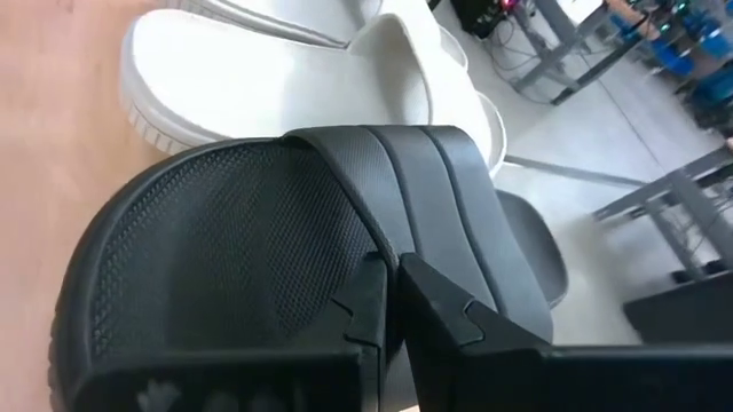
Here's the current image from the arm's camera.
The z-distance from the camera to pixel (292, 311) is 10.9 cm.
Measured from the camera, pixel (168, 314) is 10.1 cm away.
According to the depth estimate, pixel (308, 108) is 19.2 cm from the camera.
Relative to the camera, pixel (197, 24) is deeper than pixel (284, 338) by 6.7 cm.
